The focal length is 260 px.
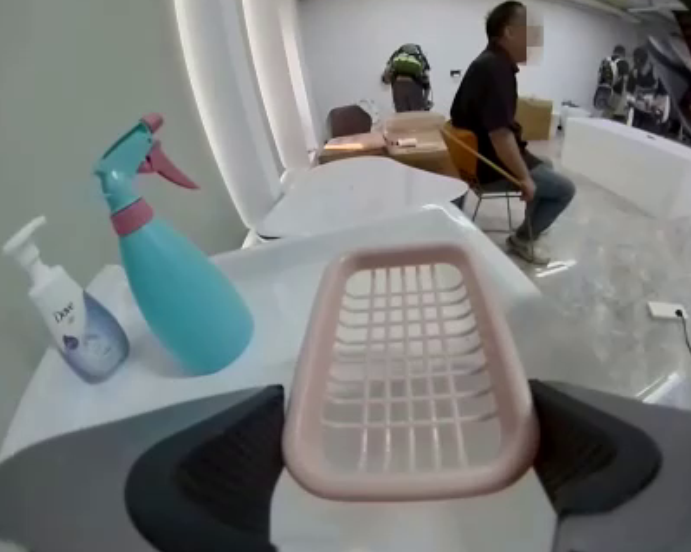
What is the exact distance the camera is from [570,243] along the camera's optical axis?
1.273 metres

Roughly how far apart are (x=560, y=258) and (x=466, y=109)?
103.1 cm

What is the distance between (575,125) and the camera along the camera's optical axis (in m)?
1.728

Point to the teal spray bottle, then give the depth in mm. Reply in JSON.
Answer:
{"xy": [179, 281], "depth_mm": 186}

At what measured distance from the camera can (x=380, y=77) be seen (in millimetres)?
3104

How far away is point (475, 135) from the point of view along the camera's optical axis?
2.887 feet

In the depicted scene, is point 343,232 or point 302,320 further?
point 343,232

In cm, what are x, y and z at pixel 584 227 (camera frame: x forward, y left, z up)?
(135.0, -166.4, 33.9)

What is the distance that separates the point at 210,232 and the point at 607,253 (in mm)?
2089

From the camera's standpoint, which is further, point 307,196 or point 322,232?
point 307,196

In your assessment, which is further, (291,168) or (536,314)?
(291,168)

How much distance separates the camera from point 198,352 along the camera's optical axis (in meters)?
0.207

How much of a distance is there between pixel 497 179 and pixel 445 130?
0.315m

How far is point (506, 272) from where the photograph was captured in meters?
0.208

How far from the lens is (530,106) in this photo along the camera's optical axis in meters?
2.729

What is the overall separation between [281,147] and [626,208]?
2.887m

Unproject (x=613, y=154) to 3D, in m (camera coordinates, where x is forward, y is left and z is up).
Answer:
(1.420, -2.314, 1.083)

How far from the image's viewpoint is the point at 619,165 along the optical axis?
55.25 inches
